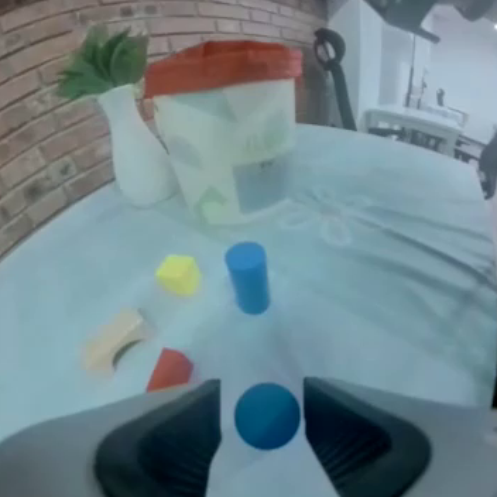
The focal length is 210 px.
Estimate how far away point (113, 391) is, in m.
0.158
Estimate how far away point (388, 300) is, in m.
0.190
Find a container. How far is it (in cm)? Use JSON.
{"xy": [230, 130], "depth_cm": 20.1}
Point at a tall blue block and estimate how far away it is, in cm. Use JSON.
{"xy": [249, 274], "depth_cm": 16.2}
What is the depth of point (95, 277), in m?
0.260
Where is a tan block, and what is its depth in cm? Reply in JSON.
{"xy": [116, 338], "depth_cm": 16.0}
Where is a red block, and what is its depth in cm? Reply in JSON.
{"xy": [170, 367], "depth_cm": 14.0}
